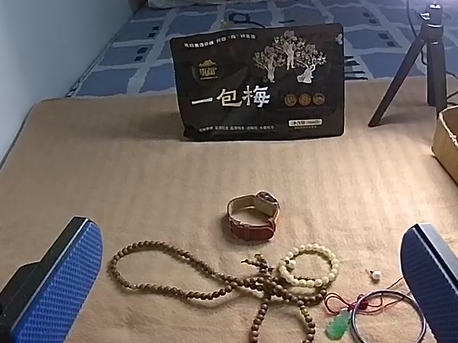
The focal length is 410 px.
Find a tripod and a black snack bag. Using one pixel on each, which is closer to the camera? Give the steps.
Tripod: pixel (430, 39), depth ≈ 52.4 cm
Black snack bag: pixel (243, 84), depth ≈ 58.6 cm
Depths: 52.4 < 58.6
Closer to the camera: tripod
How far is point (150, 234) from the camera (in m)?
0.450
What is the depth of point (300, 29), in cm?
54.8
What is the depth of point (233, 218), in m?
0.444
